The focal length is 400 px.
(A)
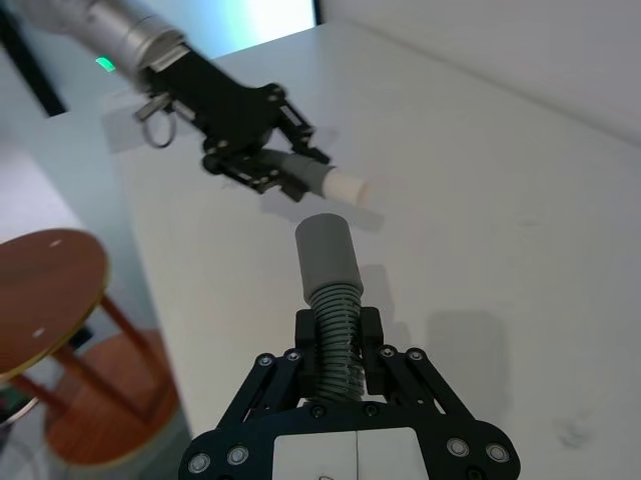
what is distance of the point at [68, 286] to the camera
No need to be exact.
683 mm

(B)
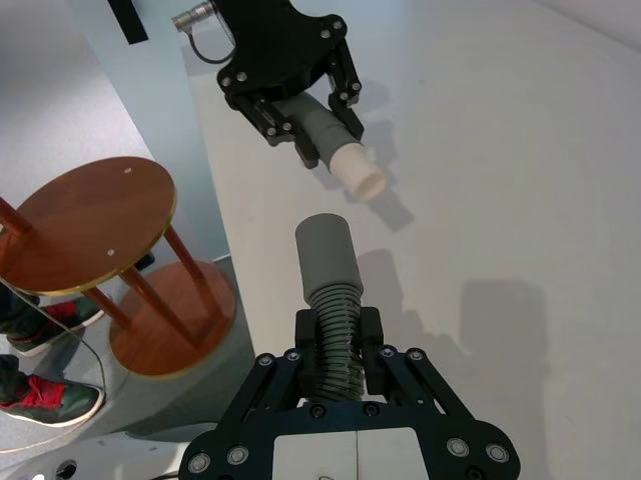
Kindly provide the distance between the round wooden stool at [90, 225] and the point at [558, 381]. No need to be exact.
791 mm

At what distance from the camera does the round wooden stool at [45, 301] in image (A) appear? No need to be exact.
671 mm

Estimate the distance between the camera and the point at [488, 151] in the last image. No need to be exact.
366 mm

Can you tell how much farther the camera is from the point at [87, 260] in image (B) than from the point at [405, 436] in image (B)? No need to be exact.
603 mm

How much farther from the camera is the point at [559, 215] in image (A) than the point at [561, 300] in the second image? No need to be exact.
69 mm

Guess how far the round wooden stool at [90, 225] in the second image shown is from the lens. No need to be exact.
753 mm

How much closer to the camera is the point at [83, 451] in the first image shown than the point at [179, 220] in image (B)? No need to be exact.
368 mm

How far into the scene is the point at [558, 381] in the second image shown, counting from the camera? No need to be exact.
248 mm

